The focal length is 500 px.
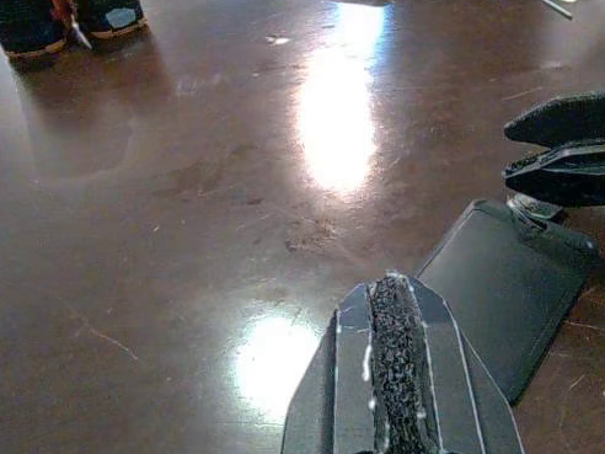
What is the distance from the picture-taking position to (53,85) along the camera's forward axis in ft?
1.434

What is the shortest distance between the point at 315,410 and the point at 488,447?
0.079 feet

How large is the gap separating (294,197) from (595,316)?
15.9 cm

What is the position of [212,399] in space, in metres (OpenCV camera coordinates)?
(-0.035, 0.066, 0.194)

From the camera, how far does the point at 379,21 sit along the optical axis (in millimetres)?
465

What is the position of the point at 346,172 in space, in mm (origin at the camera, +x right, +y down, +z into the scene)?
(25, -31, 293)

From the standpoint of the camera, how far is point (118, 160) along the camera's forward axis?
33.5cm

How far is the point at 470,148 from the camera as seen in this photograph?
0.978 ft

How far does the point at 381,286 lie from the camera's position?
105mm

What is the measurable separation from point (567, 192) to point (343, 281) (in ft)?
0.349

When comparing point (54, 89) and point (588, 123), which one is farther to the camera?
point (54, 89)

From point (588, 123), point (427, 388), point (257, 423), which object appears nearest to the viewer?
point (427, 388)

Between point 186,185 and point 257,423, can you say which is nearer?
point 257,423

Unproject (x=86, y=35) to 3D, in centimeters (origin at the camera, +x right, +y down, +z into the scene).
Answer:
(-21.2, -18.8, 50.7)

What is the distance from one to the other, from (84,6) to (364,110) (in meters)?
0.305

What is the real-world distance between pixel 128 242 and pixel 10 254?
0.065 m

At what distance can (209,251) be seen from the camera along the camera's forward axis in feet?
0.842

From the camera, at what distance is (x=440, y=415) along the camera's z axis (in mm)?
69

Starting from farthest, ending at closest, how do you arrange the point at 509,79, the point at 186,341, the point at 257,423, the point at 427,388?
the point at 509,79 > the point at 186,341 > the point at 257,423 > the point at 427,388

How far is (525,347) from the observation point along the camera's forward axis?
19.1 cm

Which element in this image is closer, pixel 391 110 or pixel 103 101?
pixel 391 110

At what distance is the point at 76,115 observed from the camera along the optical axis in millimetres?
392

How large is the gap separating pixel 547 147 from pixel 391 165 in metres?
0.086
